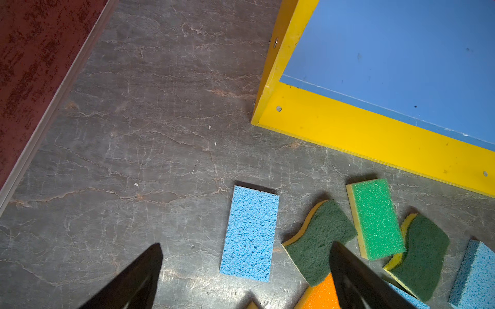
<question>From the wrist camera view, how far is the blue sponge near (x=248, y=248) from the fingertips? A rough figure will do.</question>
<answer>19 cm, roughly.</answer>
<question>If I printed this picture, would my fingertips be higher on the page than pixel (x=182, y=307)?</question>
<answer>Yes.</answer>
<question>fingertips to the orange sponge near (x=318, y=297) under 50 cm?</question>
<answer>yes</answer>
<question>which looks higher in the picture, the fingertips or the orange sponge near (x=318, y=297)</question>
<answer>In the picture, the fingertips appear higher than the orange sponge near (x=318, y=297).</answer>
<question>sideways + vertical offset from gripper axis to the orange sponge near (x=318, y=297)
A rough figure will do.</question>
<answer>It's 11 cm right and 21 cm down in the gripper's frame.</answer>
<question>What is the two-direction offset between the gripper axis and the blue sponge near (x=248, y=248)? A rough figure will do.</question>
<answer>To line the gripper up with the blue sponge near (x=248, y=248) in its own frame, it should move 1 cm right and 15 cm down.</answer>
